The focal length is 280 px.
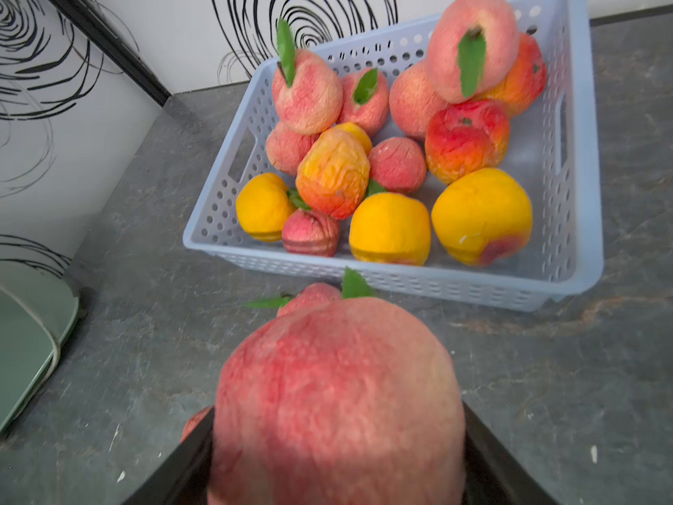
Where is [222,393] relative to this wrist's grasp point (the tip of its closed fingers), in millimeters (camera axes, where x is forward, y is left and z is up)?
(-23, 30, 17)

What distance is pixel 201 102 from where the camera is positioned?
58.2 centimetres

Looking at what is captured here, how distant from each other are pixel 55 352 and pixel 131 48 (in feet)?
1.93

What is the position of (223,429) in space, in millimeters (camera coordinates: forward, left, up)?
(67, 26, -39)

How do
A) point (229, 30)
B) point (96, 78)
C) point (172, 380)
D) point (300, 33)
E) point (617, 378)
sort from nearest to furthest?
point (617, 378)
point (172, 380)
point (300, 33)
point (229, 30)
point (96, 78)

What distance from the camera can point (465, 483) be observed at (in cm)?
7.2

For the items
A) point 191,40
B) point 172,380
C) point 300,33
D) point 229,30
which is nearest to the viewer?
point 172,380

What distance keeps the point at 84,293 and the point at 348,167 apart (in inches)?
20.29

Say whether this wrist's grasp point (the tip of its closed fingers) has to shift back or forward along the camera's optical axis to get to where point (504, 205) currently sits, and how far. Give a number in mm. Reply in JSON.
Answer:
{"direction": "forward", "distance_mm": 101}

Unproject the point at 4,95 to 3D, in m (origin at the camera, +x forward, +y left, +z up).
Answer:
(0.492, 0.576, 0.254)

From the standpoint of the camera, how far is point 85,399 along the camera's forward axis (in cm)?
38.3

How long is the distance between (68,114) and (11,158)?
0.409ft

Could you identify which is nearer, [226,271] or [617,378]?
[617,378]

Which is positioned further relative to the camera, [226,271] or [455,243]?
[226,271]

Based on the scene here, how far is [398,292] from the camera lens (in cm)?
26.5

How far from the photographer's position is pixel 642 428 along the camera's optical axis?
0.18 metres

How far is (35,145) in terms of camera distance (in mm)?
530

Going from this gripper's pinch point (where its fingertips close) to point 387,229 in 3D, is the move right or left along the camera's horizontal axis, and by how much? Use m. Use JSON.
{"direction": "right", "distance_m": 0.038}

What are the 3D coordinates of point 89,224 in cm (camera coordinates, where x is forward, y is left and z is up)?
(60.8, 52.8, 5.5)

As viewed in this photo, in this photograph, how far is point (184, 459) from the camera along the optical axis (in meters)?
0.07

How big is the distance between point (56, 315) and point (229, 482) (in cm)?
52.0

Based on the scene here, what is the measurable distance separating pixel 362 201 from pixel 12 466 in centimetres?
57.4

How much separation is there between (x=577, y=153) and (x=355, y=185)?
15.3 cm

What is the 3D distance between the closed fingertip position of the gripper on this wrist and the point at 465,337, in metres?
0.18

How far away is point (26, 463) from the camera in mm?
380

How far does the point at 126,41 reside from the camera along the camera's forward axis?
0.61 m

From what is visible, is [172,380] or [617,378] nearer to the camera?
[617,378]
